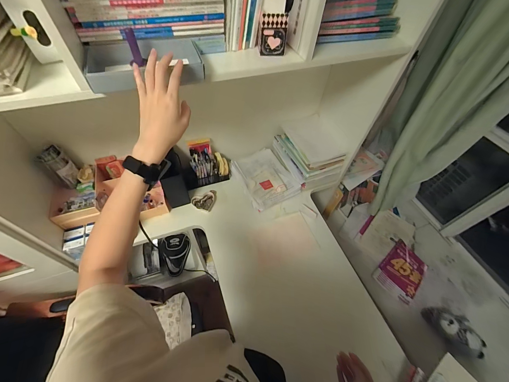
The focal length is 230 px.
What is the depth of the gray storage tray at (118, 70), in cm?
47.2
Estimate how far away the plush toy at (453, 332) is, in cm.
112.1
